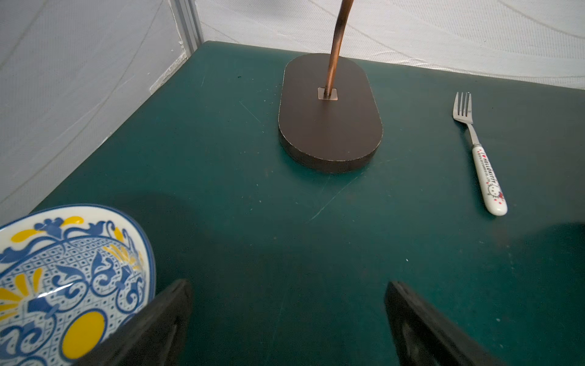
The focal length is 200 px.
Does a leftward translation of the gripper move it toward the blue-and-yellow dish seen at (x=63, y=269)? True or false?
true
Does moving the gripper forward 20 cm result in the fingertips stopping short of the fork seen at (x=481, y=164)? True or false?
false
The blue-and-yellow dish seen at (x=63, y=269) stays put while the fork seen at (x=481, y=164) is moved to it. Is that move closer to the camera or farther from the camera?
closer
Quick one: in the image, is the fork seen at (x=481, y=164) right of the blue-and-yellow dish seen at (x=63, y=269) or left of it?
right
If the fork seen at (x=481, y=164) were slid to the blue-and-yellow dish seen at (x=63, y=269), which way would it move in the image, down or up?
down
